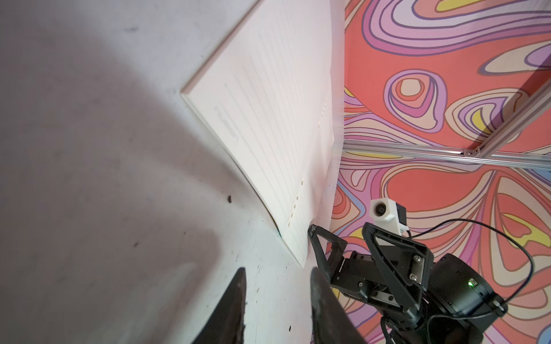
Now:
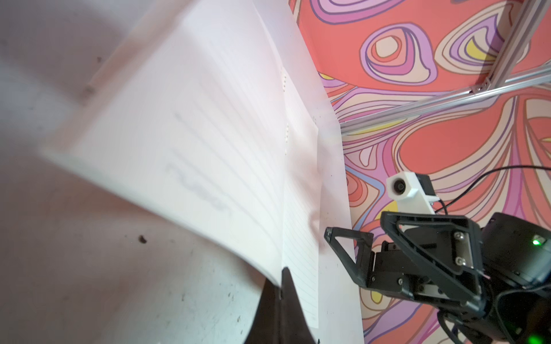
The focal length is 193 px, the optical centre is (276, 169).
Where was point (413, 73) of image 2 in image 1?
[422, 119]
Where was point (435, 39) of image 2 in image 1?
[452, 97]
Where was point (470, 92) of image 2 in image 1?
[461, 153]
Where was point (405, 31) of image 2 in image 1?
[431, 80]
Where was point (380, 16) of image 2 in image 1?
[416, 58]
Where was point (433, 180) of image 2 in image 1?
[408, 216]
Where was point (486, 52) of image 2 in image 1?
[486, 125]
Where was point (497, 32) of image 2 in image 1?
[500, 112]
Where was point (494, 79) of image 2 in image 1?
[484, 150]
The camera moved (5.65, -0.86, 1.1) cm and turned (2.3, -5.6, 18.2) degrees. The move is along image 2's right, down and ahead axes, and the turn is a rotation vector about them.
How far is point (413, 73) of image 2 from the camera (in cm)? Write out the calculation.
Same point in image 1: (422, 119)
Lens distortion: small, but non-square pixels can throw off triangulation
Estimated depth ~ 57.5 cm
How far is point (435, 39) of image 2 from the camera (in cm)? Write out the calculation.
Same point in image 1: (452, 97)
Lens distortion: small, but non-square pixels can throw off triangulation
Estimated depth ~ 48.8 cm
